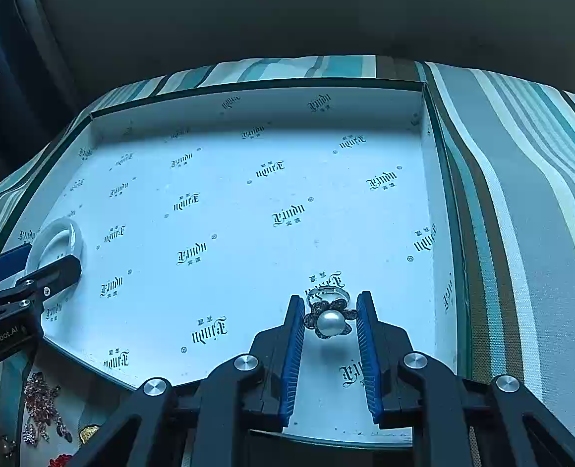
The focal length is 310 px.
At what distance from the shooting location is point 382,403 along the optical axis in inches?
2.47

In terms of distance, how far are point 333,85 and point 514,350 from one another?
200mm

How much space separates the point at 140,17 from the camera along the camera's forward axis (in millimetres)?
511

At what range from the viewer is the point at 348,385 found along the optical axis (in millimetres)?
112

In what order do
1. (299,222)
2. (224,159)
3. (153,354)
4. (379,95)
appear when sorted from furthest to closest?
(224,159), (379,95), (299,222), (153,354)

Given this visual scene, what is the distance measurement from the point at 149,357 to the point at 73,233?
0.12m

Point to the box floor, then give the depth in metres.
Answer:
(253, 205), 0.181 metres

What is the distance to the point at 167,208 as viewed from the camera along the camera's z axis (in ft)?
0.64

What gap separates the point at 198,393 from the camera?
0.238 feet

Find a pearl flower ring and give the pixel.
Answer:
[330,319]

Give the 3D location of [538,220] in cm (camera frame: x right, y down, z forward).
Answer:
(15.1, -0.8, 13.8)

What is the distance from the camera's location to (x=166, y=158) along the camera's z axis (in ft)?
0.75

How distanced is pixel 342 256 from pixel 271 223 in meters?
0.04

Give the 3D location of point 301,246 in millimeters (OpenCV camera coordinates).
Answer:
(7, 7, 157)

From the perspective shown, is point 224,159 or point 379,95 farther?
point 224,159

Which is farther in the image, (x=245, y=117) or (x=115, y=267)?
(x=245, y=117)

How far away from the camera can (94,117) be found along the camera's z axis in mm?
265

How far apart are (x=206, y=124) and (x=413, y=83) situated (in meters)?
0.17

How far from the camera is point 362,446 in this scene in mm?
71
